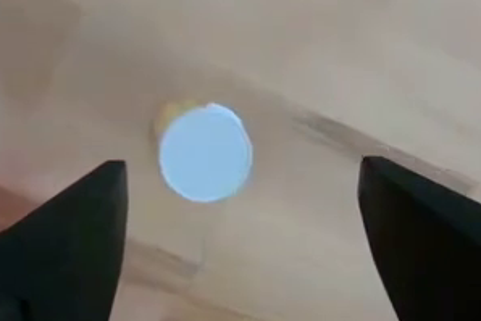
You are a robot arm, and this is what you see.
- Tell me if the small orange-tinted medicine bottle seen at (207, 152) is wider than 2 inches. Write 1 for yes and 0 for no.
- 0
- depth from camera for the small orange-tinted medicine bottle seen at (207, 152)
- Around 0.145 metres.
